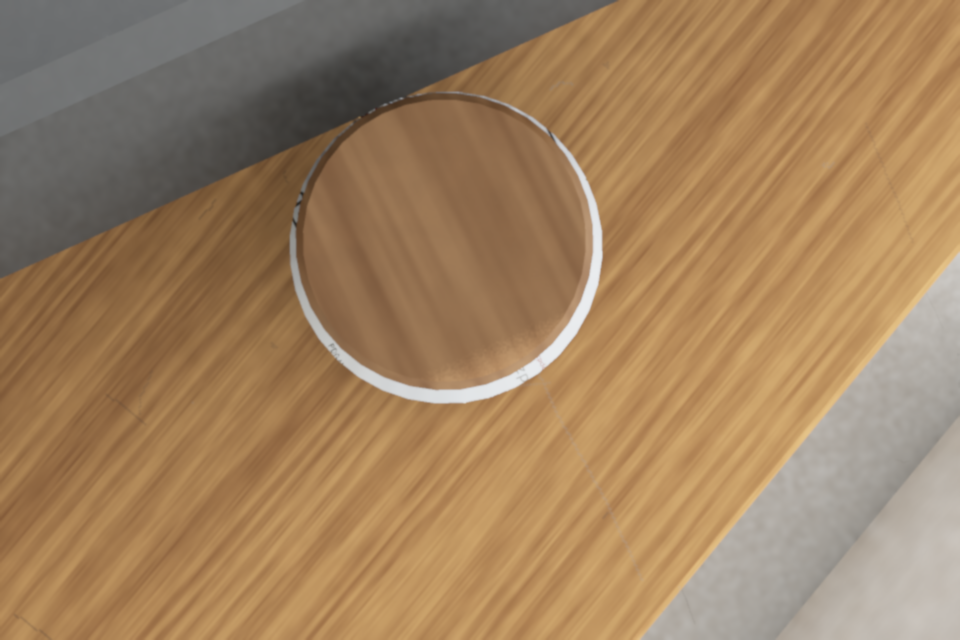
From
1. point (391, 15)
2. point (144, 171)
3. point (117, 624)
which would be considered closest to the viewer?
point (391, 15)

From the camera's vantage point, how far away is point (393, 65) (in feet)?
1.71

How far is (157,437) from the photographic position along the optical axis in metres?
0.57

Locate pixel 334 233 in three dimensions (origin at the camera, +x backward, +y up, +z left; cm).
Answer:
(-46.7, 2.1, 3.5)

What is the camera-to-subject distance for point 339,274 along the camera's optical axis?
18.36 inches

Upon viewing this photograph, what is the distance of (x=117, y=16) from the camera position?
22.63 inches

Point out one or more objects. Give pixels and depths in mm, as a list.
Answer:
- jar (445, 247): 467 mm

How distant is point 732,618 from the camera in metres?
1.22

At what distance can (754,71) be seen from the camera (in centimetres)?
57.8

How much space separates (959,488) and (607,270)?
57.0cm

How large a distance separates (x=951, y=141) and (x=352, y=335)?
0.21 metres

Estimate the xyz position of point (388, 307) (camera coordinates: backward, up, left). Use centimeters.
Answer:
(-46.6, 0.3, 2.2)

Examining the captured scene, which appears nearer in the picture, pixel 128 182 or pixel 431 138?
pixel 431 138

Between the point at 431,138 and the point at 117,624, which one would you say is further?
the point at 117,624

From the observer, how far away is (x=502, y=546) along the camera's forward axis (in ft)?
1.88

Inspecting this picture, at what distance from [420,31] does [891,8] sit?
163mm

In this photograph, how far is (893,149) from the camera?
0.58 meters

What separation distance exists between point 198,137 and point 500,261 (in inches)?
3.53
